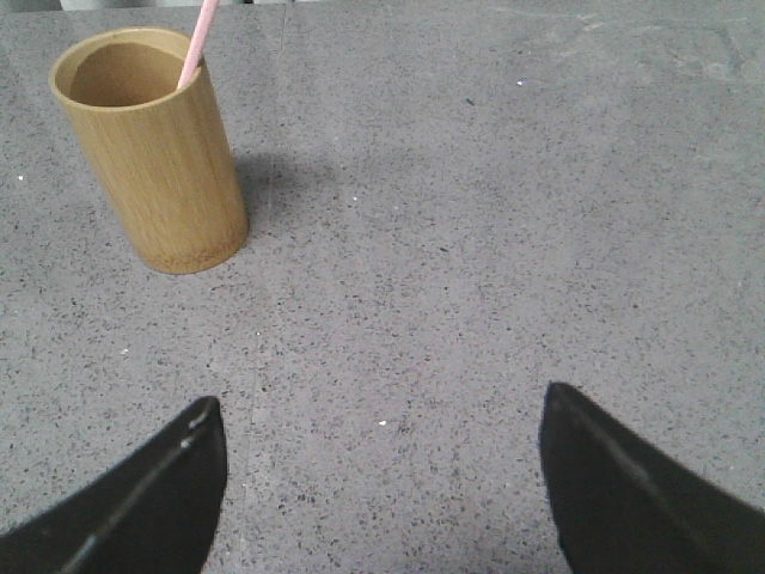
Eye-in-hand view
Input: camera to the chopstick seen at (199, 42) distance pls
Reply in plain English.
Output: Looking through the camera, the chopstick seen at (199, 42) is about 30.2 centimeters away.
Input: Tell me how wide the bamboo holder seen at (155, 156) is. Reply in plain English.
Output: Measured across, the bamboo holder seen at (155, 156) comes to 7.5 centimeters.
